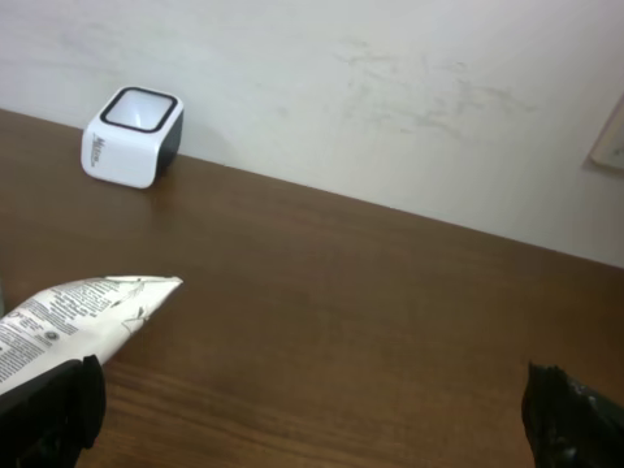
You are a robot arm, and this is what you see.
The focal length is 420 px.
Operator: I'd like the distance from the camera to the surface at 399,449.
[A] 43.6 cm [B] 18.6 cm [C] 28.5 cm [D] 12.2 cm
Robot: [C]
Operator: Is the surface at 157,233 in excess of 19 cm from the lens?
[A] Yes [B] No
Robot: [A]
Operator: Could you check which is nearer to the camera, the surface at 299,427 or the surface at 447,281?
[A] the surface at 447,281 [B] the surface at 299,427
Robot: [B]
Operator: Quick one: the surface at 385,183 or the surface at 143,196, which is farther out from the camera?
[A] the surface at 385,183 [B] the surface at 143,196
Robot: [A]
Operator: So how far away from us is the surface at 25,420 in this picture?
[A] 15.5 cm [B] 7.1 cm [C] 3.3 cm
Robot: [B]
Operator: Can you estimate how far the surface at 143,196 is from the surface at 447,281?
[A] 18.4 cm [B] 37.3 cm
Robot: [B]
